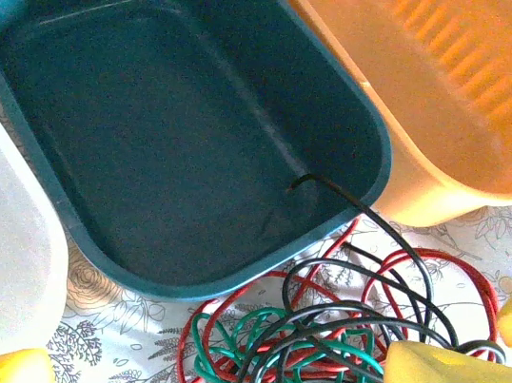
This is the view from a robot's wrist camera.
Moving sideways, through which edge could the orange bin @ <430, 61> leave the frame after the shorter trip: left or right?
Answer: Right
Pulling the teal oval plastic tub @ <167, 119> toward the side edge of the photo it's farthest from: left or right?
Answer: Right
